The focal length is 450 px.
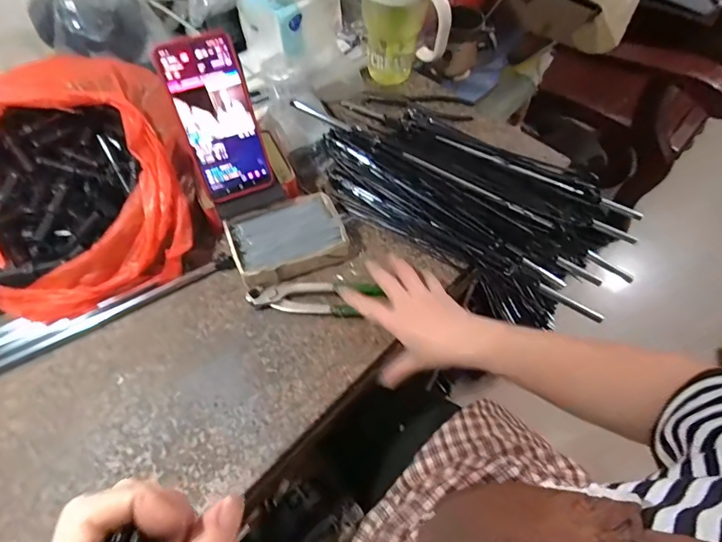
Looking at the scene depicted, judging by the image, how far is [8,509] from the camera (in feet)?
1.33

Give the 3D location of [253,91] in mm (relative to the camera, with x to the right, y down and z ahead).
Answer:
(-166, -278, 696)

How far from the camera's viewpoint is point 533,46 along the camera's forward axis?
102.9 centimetres

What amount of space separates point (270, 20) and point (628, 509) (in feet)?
2.34

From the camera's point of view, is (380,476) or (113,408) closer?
(113,408)

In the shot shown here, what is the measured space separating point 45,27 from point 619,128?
1.36 meters

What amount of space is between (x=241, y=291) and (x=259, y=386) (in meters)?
0.11

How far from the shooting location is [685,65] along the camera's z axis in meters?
1.02

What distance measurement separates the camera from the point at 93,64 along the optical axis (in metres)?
0.53

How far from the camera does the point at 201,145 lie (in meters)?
0.48

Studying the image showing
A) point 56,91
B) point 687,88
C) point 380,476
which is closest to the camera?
point 56,91

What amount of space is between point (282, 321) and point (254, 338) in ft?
0.12

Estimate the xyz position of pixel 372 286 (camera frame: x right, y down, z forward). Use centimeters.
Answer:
(1.4, 1.8, 53.1)

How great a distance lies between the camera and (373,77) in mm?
762

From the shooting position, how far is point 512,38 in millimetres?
1054

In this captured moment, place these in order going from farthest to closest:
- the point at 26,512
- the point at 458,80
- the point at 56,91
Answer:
the point at 458,80 > the point at 56,91 > the point at 26,512

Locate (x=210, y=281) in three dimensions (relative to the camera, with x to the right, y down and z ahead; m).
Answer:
(-0.175, 0.012, 0.531)

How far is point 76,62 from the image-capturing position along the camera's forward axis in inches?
20.71

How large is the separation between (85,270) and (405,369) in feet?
1.13

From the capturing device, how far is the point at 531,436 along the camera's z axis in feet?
1.90

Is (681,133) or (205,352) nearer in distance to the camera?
(205,352)

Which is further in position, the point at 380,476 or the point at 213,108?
the point at 380,476

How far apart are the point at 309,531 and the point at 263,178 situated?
895 millimetres
